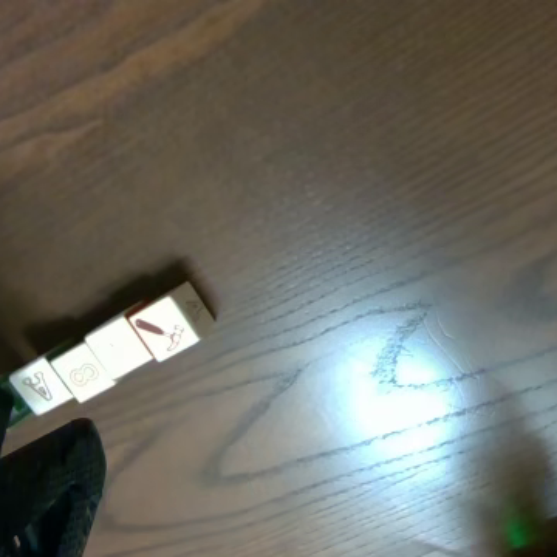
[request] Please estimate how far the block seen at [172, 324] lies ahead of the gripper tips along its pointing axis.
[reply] Measured along the approach axis, the fingertips are short of the block seen at [172, 324] by 16.7 cm.
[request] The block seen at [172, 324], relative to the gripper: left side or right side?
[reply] To line up with the block seen at [172, 324], the gripper must shift left.
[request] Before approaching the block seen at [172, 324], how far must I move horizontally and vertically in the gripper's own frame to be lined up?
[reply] Aligning the claw with the block seen at [172, 324] in gripper coordinates takes 9.4 cm to the left and 6.7 cm down.
